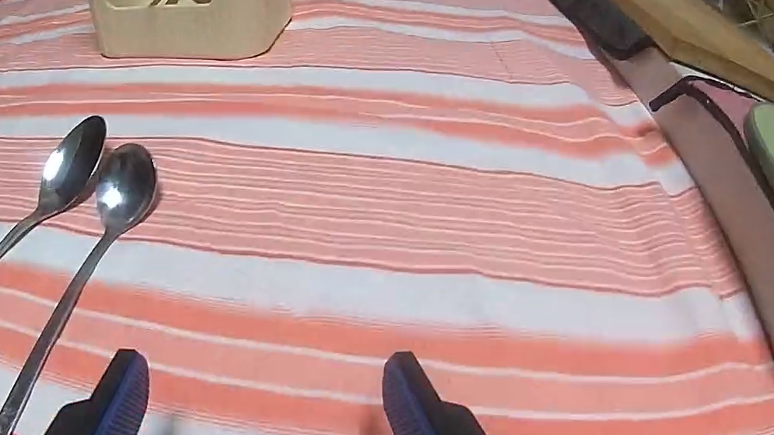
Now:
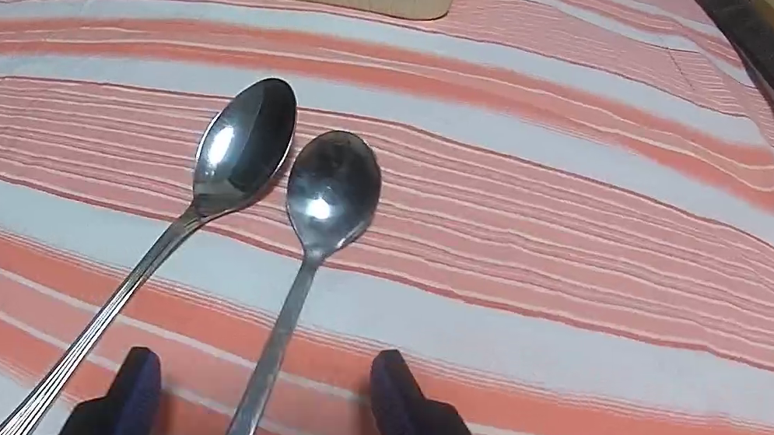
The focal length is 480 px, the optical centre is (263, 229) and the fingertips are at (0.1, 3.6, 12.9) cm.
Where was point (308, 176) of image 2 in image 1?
[105, 179]
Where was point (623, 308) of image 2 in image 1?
[378, 247]
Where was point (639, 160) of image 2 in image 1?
[421, 135]
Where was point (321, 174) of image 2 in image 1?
[111, 177]
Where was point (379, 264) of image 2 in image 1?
[157, 234]
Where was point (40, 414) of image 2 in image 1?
out of view
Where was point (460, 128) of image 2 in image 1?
[246, 134]
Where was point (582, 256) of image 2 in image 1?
[340, 213]
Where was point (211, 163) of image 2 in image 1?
[48, 180]
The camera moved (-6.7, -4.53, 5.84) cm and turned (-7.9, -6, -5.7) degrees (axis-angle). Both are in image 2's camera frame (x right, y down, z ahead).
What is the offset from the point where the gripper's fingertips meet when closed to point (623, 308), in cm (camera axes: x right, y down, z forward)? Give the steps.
In image 1: (378, 247)
Lens distortion: too large to triangulate
Estimated depth ~ 14.4 cm
Right of the camera ~ 13.8 cm
Down from the camera ~ 3.0 cm
From the fingertips = (right, down, depth) - fingertips = (13.8, 3.0, 14.4) - (0.1, 3.6, 12.9) = (13.7, -0.6, 1.5) cm
Between the fingers? no
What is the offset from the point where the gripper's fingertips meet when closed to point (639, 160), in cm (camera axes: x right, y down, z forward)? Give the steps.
In image 1: (421, 135)
Lens distortion: too large to triangulate
Estimated depth ~ 19.0 cm
Right of the camera ~ 19.5 cm
Down from the camera ~ -3.6 cm
From the fingertips = (right, down, depth) - fingertips = (19.5, -3.6, 19.0) - (0.1, 3.6, 12.9) = (19.4, -7.2, 6.1) cm
Between the fingers? no
